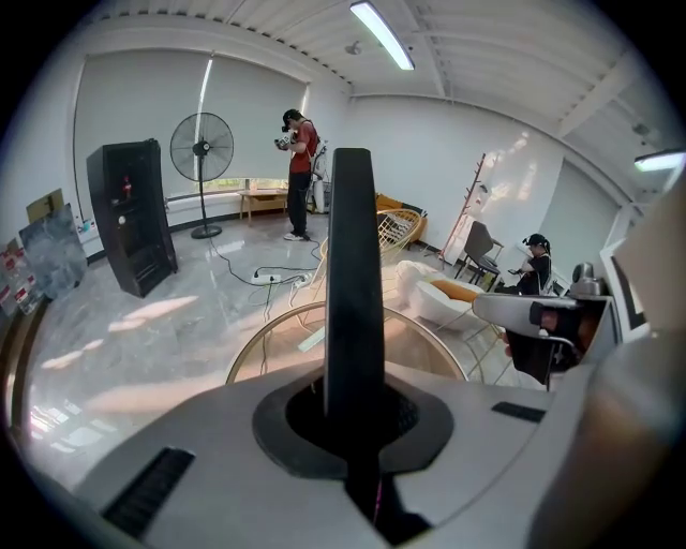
Where along the depth axis is the surface at (456, 233), counting from the camera, in cm?
219 cm
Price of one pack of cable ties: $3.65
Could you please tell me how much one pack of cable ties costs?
One pack of cable ties costs $3.65.
In this picture, how far from the camera is the surface at (393, 159), in cm?
252 cm
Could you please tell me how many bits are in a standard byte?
Eight bits.
What distance separates the person at pixel (302, 173) from the camera, in cm?
148 cm
How far away does the surface at (407, 178) sit from the point where this was shot, in cm?
252 cm
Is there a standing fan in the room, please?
Yes, there is.
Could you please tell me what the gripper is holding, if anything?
The gripper doesn't appear to be holding anything.
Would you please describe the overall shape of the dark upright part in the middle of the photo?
It is a long, narrow upright bar.
